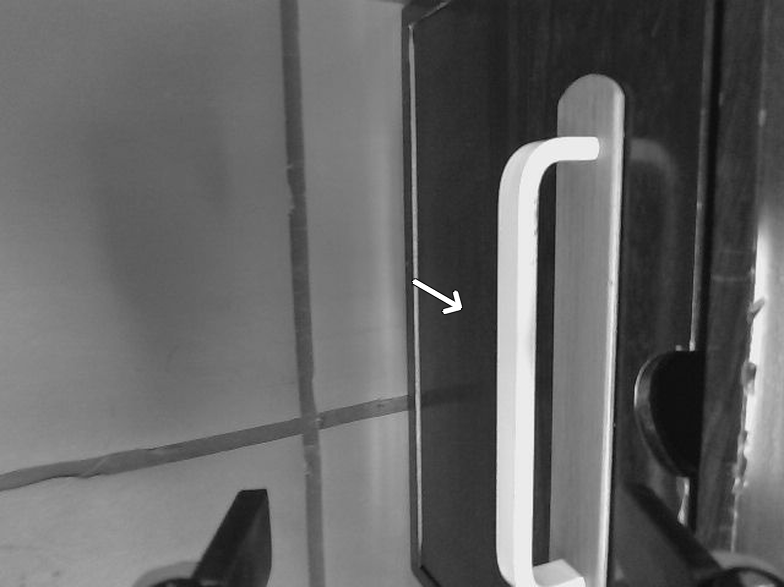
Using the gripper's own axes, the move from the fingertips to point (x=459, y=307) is 0.8 inches right, 1.4 inches up and 5.3 inches forward.
